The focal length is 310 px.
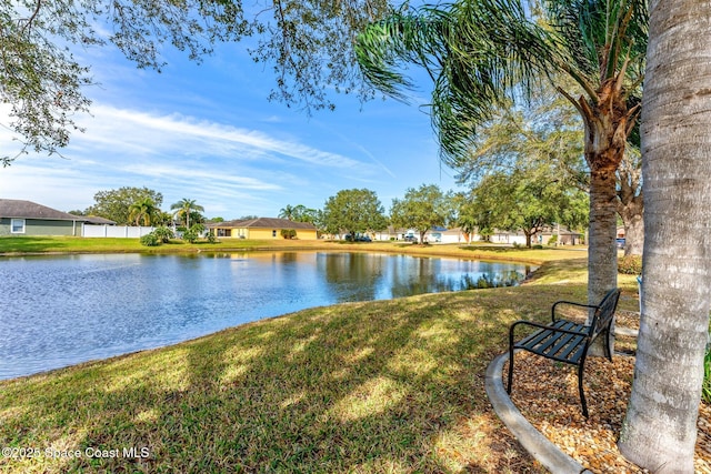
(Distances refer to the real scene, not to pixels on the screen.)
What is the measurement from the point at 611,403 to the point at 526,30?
10.2 feet

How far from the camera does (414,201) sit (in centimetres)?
4278

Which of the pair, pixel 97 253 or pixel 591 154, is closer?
pixel 591 154

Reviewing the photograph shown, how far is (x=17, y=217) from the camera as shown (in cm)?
3328

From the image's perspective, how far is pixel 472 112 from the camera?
10.3ft

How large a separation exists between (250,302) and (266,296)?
0.96m

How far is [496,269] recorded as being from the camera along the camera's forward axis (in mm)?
21406

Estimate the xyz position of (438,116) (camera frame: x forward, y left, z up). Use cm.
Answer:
(315, -85, 124)

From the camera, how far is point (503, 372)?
3031 mm

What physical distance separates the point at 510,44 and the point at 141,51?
5.21m

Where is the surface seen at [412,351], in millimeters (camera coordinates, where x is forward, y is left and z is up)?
(3688, -686, -1373)

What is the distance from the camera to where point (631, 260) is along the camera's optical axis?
1133 centimetres

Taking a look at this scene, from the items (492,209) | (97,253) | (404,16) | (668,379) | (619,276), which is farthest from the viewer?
(97,253)

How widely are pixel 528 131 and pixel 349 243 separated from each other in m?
38.7

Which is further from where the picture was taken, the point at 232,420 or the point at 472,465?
the point at 232,420

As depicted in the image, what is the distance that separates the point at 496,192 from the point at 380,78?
14977 millimetres

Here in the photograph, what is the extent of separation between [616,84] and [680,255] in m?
2.14

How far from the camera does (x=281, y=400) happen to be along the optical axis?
8.66 ft

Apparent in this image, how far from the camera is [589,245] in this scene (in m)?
3.20

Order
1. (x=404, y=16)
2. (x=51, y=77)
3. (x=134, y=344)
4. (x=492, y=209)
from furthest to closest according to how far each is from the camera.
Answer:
1. (x=492, y=209)
2. (x=134, y=344)
3. (x=51, y=77)
4. (x=404, y=16)

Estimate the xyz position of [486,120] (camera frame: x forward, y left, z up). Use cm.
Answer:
(332, -141, 126)

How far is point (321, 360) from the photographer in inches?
138

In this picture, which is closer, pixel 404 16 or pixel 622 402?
pixel 622 402
